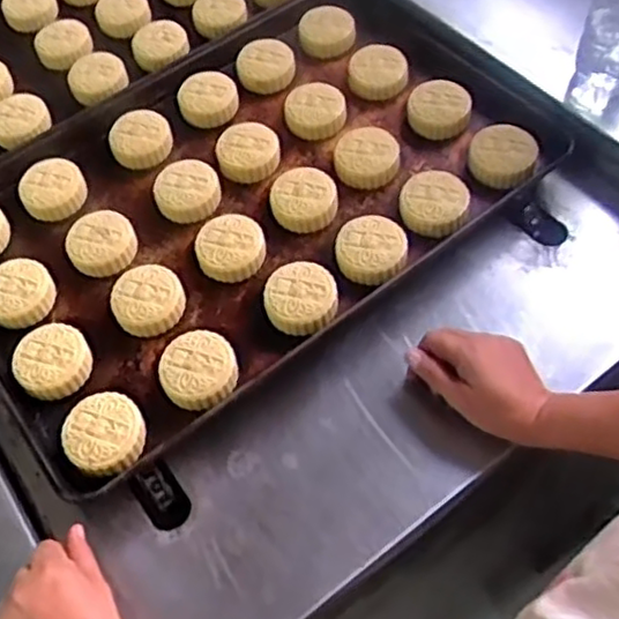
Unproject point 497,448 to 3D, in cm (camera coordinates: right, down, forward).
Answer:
(16.5, 12.2, 68.4)

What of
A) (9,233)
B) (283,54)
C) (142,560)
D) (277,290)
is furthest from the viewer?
(283,54)

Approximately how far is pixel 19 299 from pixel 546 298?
1.669ft

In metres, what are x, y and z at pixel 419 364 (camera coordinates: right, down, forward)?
(0.096, 0.048, 0.673)

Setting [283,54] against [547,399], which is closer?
[547,399]

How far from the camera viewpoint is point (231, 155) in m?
0.802

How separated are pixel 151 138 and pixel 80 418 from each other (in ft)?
1.095

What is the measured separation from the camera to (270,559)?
62.4 cm

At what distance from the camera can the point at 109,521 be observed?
25.55 inches

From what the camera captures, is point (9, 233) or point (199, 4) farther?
point (199, 4)

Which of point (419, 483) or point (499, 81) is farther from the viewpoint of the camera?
point (499, 81)

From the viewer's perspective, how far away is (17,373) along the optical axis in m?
0.678

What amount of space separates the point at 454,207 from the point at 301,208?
0.150m

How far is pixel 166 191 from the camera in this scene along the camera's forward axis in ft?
2.563

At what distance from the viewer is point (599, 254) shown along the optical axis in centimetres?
77.3

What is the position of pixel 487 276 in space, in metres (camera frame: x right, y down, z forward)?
(0.176, -0.033, 0.755)

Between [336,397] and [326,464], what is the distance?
0.204 ft

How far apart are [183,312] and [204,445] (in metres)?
0.127

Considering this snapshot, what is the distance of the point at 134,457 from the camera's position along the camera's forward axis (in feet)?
2.081

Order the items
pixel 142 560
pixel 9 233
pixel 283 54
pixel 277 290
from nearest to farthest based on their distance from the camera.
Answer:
pixel 142 560 < pixel 277 290 < pixel 9 233 < pixel 283 54

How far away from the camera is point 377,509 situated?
0.647 metres

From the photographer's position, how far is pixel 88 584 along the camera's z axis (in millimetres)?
545

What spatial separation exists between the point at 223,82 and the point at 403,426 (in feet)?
1.473
